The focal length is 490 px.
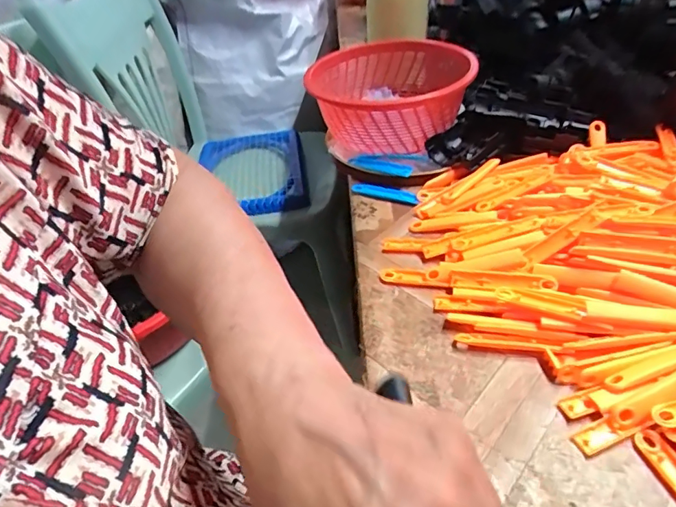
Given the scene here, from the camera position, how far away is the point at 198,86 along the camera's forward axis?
1.211 meters

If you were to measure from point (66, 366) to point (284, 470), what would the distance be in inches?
3.76

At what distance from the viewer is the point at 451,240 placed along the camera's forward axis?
41.3cm

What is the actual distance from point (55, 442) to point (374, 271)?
0.900 ft

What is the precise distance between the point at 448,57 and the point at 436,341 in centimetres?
37.4

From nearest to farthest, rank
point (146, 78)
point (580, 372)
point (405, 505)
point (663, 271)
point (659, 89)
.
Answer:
1. point (405, 505)
2. point (580, 372)
3. point (663, 271)
4. point (659, 89)
5. point (146, 78)

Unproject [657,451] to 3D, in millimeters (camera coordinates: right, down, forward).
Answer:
(179, 111, 273)

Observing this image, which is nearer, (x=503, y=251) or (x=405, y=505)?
(x=405, y=505)

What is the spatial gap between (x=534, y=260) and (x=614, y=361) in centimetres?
9.5

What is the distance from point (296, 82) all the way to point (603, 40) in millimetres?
798

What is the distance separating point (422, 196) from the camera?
478mm

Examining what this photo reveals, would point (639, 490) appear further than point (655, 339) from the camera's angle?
No

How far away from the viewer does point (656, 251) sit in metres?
0.350

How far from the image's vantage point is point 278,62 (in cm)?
118.8

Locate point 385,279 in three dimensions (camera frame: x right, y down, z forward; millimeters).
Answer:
(39, 21, 401)

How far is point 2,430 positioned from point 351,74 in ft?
1.766

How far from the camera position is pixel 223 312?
9.94 inches

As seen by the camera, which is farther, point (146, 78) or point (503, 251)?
point (146, 78)

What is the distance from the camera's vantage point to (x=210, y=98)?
1220 mm

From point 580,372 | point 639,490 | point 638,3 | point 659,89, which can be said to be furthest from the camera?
point 638,3

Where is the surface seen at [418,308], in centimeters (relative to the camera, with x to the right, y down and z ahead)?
(6.3, 4.2, 37.7)

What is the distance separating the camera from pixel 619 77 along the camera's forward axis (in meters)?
0.467

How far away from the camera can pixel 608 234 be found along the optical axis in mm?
360
